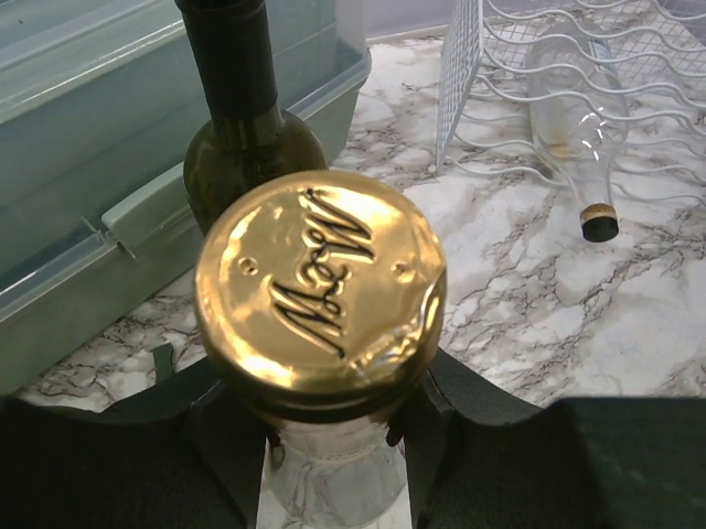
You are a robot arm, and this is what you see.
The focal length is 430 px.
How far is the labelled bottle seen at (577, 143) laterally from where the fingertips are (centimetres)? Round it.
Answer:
22 centimetres right
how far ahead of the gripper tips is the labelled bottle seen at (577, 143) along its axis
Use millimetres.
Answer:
~284 millimetres
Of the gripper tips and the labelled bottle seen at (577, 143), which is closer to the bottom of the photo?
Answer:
the gripper tips
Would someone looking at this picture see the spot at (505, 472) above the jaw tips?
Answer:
no
